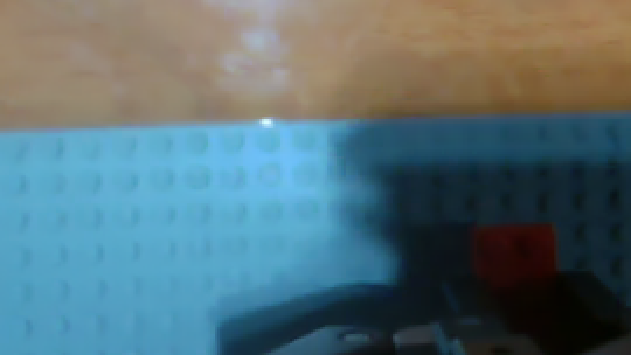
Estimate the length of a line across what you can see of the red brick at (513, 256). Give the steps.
True size ≈ 1.5 cm
Opposite edges: (472, 259), (554, 254)
Apparent size = √((554 - 472)² + (259 - 254)²) = 82 px
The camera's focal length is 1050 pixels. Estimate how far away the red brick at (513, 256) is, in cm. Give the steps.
Distance = focal length · true size / apparent size = 1050 · 1.5 / 82 = 19.2 cm
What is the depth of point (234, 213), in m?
0.235
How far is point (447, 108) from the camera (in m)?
0.240
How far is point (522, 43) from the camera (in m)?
0.240
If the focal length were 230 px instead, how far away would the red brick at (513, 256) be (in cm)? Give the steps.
Distance = focal length · true size / apparent size = 230 · 1.5 / 82 = 4.2 cm
